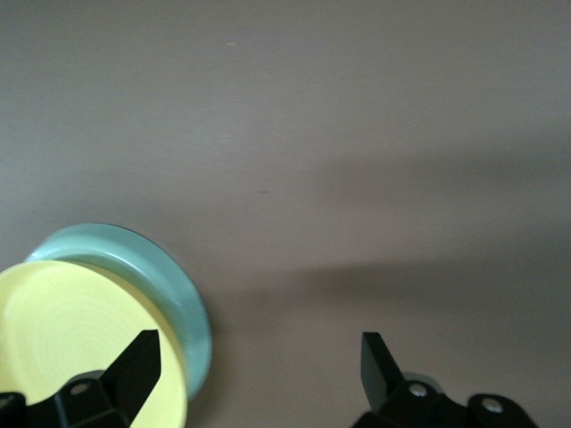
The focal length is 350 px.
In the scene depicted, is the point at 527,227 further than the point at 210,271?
No

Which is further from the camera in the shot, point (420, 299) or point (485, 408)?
point (420, 299)

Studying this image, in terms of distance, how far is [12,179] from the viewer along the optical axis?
285 millimetres

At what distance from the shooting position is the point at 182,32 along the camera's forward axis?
236mm

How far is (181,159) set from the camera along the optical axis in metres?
0.252

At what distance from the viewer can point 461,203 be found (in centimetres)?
21.8

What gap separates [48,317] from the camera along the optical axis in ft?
0.859

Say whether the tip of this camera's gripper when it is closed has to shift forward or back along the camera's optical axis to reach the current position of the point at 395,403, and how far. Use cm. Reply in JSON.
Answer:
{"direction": "back", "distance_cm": 6.5}

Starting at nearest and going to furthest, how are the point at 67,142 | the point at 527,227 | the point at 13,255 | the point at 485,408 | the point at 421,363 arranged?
the point at 485,408, the point at 527,227, the point at 421,363, the point at 67,142, the point at 13,255

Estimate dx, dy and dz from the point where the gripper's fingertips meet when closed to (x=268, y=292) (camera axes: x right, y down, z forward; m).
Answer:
(-0.003, -0.003, 0.093)

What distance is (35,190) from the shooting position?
0.282 meters

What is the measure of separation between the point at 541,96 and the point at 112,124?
0.936ft

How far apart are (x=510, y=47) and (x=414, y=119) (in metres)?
0.065

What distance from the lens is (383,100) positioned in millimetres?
217

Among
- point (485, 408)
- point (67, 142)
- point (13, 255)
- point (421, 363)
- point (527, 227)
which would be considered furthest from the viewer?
point (13, 255)

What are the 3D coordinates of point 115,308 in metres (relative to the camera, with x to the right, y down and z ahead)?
(-0.122, 0.066, 0.243)

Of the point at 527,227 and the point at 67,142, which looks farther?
the point at 67,142

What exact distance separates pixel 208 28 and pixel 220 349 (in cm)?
23.8

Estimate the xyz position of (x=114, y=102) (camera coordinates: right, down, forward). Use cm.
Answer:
(-12.9, -8.4, 25.4)

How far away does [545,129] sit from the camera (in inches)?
7.94

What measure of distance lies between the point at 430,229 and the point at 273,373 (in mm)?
161

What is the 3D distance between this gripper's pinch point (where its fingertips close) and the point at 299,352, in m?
0.109

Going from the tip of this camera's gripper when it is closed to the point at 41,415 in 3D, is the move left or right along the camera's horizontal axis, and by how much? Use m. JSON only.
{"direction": "left", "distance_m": 0.062}

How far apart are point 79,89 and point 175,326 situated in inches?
7.50

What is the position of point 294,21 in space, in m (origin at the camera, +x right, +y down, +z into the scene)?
(0.005, -0.124, 0.220)

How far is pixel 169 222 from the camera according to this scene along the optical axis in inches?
10.33

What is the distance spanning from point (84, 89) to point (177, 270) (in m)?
0.154
